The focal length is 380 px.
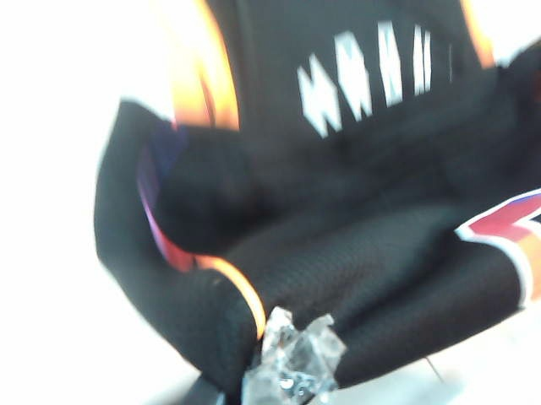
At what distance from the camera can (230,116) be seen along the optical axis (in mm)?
249

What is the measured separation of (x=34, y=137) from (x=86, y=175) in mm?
33

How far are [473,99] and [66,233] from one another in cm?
33.6

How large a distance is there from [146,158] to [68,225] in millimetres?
55

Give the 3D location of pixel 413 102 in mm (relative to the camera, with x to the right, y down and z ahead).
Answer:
(112, -84, 318)

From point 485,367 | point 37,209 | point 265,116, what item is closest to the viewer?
point 37,209

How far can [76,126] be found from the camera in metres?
0.217

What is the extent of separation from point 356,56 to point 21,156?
235 mm

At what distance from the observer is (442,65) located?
0.337 m

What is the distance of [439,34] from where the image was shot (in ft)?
1.109

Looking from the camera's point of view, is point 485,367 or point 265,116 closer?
point 265,116

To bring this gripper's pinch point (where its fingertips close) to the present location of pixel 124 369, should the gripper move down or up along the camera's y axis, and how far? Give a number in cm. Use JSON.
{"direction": "down", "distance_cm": 5.5}

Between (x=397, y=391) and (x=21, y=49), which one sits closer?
(x=21, y=49)

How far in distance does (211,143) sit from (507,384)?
0.338 metres

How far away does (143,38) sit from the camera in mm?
235

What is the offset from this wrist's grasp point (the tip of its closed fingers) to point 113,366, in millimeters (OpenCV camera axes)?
(-81, 52, 118)

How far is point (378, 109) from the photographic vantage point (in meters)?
0.302

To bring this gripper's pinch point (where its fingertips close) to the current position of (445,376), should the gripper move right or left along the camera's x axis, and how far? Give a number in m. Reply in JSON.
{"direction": "right", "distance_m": 0.147}

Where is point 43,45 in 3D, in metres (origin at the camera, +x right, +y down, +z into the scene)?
(-0.131, -0.088, 0.215)

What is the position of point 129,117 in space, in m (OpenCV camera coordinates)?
(-0.086, -0.050, 0.225)

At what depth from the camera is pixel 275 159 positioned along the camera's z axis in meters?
0.256

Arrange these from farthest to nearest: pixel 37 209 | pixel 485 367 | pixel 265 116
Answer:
pixel 485 367, pixel 265 116, pixel 37 209

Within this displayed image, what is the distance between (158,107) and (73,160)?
57 mm

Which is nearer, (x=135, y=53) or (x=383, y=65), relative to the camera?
(x=135, y=53)

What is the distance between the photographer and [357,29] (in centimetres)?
29.9

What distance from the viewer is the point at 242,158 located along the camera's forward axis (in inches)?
9.68

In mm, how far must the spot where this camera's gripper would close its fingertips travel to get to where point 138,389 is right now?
156
